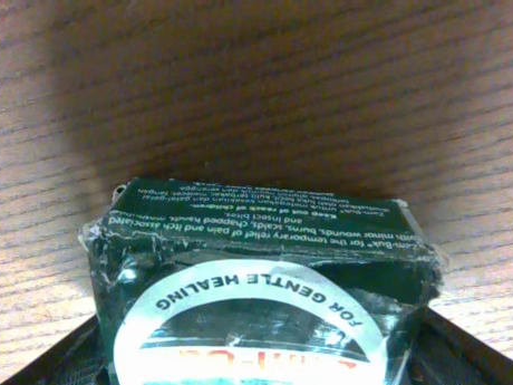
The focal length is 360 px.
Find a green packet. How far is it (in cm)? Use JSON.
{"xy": [264, 285], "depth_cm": 6.3}
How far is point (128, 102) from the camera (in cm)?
7.6
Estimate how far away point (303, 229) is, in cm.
6.8
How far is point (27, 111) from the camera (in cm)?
7.7
